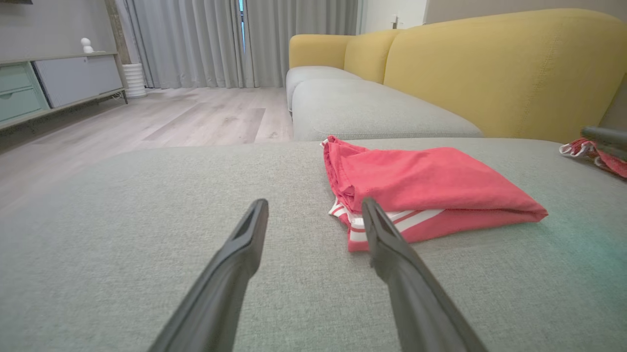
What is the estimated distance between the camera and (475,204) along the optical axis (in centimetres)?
22.8

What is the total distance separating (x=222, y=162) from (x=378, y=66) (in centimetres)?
163.2

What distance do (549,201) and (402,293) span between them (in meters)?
0.341

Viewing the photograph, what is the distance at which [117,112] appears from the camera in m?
2.136

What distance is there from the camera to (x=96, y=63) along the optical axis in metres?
2.024

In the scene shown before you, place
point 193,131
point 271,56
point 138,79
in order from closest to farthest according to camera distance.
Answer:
1. point 193,131
2. point 138,79
3. point 271,56

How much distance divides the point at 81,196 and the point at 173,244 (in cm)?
19.2

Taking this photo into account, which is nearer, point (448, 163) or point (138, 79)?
point (448, 163)

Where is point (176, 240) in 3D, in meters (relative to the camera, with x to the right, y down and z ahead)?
(-0.129, 0.051, 0.223)

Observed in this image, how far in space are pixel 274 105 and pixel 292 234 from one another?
2430mm

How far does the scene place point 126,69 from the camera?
2.511 m

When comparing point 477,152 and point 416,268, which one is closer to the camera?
point 416,268

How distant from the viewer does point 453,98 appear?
35.78 inches

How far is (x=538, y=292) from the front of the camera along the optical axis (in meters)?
0.186

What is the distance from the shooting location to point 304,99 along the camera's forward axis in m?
1.052

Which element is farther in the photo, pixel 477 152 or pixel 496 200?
pixel 477 152

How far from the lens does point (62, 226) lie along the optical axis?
0.801ft

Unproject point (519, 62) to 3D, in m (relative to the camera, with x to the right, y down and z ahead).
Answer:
(0.578, -0.348, 0.643)

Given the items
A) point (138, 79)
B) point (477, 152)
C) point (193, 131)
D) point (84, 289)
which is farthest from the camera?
point (138, 79)

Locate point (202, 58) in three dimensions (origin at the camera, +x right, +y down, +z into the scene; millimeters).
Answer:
(-1545, -1775, 3266)

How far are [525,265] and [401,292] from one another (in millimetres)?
217

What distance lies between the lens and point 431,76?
105.6 centimetres

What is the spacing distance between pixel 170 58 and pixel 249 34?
3.732 ft
